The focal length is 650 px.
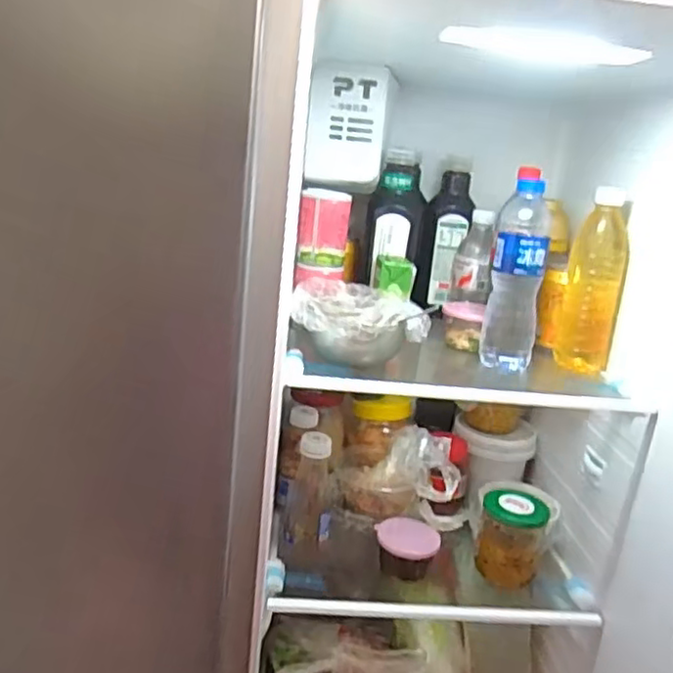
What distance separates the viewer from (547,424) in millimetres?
998

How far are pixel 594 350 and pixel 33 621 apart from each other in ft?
2.21

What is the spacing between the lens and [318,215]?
2.699ft

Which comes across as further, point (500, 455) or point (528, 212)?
point (500, 455)

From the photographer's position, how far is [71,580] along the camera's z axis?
0.49 meters

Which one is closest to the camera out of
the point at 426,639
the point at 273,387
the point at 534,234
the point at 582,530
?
the point at 273,387

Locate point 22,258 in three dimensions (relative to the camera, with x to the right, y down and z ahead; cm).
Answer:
(-21.7, -5.4, 44.8)

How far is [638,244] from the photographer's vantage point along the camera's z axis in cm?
80.3

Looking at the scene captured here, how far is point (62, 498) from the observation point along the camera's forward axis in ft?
1.62

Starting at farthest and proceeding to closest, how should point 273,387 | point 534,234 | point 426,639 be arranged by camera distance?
1. point 426,639
2. point 534,234
3. point 273,387

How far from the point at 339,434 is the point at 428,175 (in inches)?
16.83

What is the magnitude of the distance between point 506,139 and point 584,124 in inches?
4.56

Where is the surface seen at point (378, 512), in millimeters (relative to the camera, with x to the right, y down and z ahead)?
(57, 243, 897)

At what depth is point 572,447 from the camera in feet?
2.98

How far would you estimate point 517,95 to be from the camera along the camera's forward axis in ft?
3.22

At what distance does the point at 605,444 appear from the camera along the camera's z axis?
82.1 cm

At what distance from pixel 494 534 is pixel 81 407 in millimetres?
545

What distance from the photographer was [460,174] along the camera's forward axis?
37.60 inches

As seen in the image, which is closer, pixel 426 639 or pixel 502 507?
pixel 502 507

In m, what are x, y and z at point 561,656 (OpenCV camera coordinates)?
(0.307, 0.436, 0.884)

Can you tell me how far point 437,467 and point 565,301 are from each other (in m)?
0.27

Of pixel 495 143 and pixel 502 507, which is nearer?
pixel 502 507

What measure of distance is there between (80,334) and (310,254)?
39.5cm
